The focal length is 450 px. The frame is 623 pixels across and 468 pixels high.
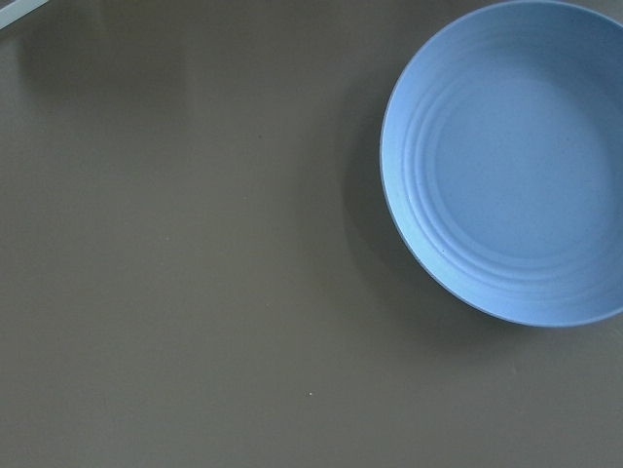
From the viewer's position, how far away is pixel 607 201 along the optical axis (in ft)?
1.086

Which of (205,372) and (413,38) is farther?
(413,38)

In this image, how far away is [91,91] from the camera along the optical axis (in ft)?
1.091

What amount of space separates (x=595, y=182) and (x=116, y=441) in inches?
15.32

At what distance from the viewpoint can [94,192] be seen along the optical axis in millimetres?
326

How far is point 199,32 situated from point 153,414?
10.95 inches

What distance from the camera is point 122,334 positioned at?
1.046 feet

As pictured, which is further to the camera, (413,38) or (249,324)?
(413,38)

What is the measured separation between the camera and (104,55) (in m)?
0.335

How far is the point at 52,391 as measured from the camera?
1.033ft

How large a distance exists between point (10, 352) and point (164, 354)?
109 millimetres

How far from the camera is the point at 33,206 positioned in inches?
12.79

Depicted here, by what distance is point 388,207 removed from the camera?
0.304m

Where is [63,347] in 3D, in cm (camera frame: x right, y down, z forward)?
(-17.4, 7.8, 31.7)

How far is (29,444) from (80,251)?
0.137 meters

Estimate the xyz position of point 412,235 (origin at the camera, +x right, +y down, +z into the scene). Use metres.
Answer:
(0.069, -0.001, 0.312)

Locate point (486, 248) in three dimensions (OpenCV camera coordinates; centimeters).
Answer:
(12.5, 0.8, 32.6)

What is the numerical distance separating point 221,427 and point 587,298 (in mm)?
269

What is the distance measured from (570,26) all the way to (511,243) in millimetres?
163

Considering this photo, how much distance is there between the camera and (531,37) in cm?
33.2
